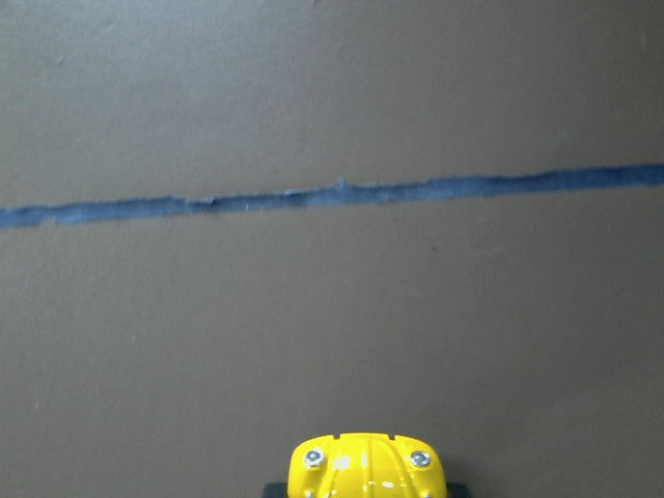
> Given the surface at (x=518, y=479) and the surface at (x=609, y=240), return the one farther from the camera.
the surface at (x=609, y=240)
> distance camera the surface at (x=467, y=286)
193 mm
> How far away does the surface at (x=244, y=67) sit from the point where this was shot?
229 mm
> distance from camera to the surface at (x=40, y=190)?
212 mm
